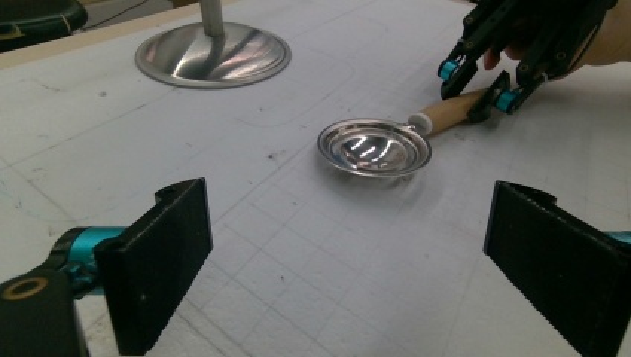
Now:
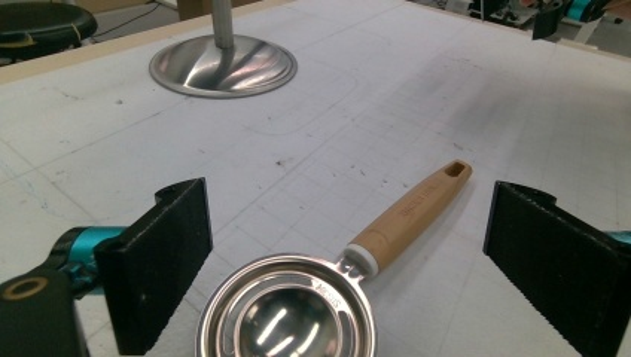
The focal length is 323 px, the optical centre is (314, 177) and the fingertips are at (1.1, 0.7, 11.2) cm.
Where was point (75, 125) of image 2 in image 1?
[54, 119]
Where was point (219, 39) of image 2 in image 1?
[208, 27]
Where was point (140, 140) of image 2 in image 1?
[124, 134]
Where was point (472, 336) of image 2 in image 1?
[476, 341]
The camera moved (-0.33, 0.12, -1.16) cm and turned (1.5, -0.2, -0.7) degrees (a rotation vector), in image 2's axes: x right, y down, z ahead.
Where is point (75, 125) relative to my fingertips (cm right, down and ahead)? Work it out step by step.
Match in image 1: (54, 119)
Lens distortion: small
Corrected for the turn = (54, 119) rotated by (-1.5, 0.2, 0.7) degrees = (58, 125)
Disparity in x = 58 - 75 = -17 px
Pixels from centre = 58 - 314 = -256 px
Depth = (focal length * move right - pixels from centre * move ahead) / disparity = (323 * (-0.33) - (-256) * (-1.16)) / (-17) = (-106.59 - 296.96) / (-17) = -403.55 / (-17) = 23.7 cm
Right of the camera ~ -17.7 cm
Down from the camera ~ -3.9 cm
Offset = (right, down, depth) - fingertips = (-17.7, -3.9, 23.7) - (1.1, 0.7, 11.2) = (-18.8, -4.6, 12.5) cm
Would closing now pinch that exact spot? no
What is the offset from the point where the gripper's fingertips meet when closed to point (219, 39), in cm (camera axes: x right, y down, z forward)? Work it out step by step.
Match in image 1: (208, 27)
Lens distortion: small
Corrected for the turn = (208, 27) rotated by (-1.5, 0.2, 0.7) degrees = (212, 36)
Disparity in x = 212 - 219 = -7 px, too small to triangulate
Estimated depth ~ 31.4 cm
Right of the camera = (x - centre x) * depth / focal length = (219 - 314) * 31.4 / 323 = -9.2 cm
Down from the camera = (y - centre y) * depth / focal length = (39 - 177) * 31.4 / 323 = -13.4 cm
Offset = (right, down, depth) - fingertips = (-9.2, -13.4, 31.4) - (1.1, 0.7, 11.2) = (-10.3, -14.1, 20.2) cm
Would closing now pinch that exact spot? no
